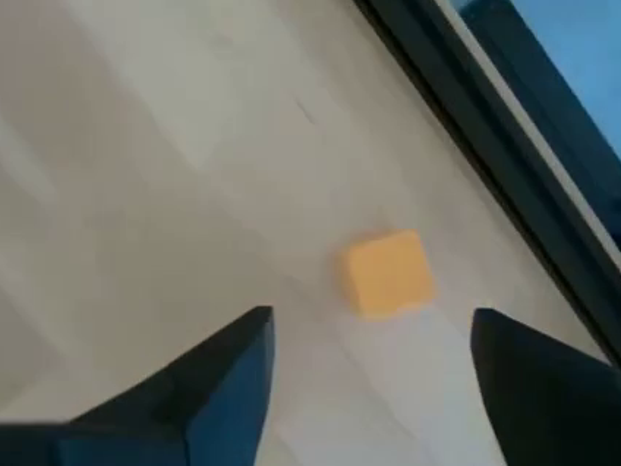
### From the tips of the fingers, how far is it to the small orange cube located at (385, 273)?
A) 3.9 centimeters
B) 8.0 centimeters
B

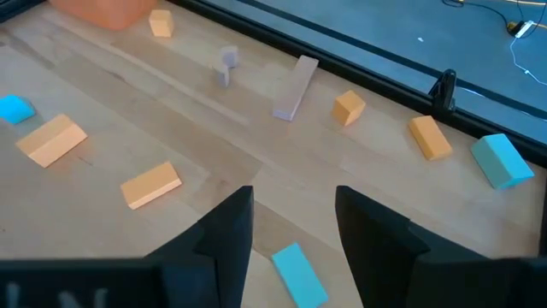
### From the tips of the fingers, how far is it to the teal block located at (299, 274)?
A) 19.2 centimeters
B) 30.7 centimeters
A

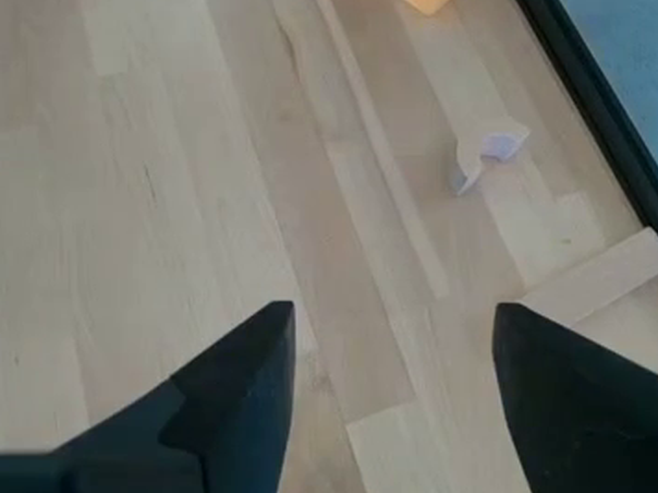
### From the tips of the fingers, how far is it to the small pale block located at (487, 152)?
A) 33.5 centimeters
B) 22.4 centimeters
A

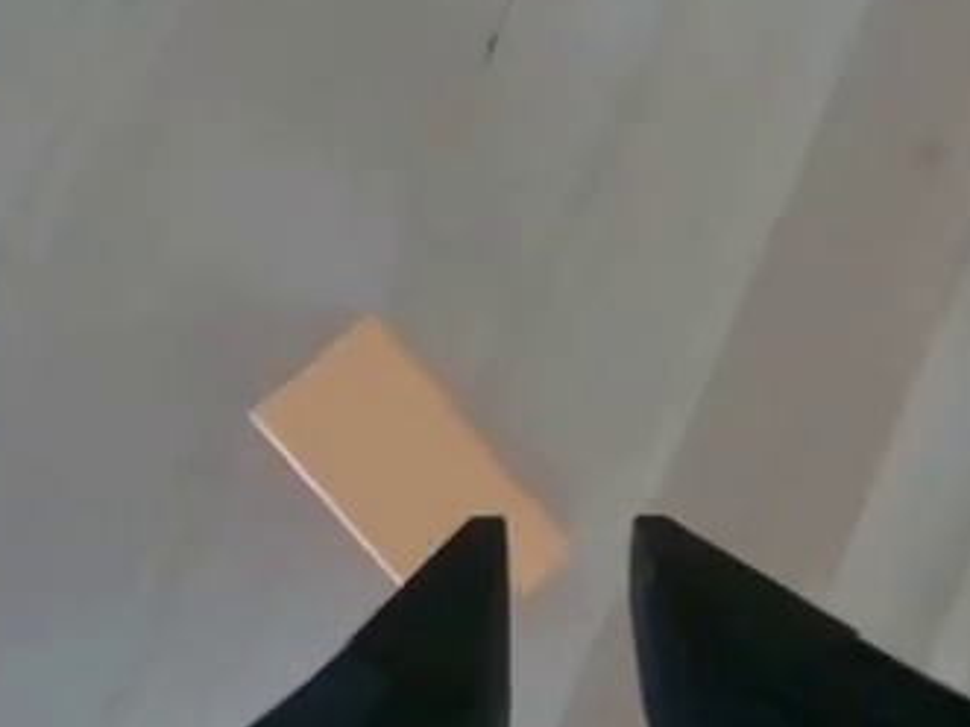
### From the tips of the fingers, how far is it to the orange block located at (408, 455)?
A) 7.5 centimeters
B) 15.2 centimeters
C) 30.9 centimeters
A

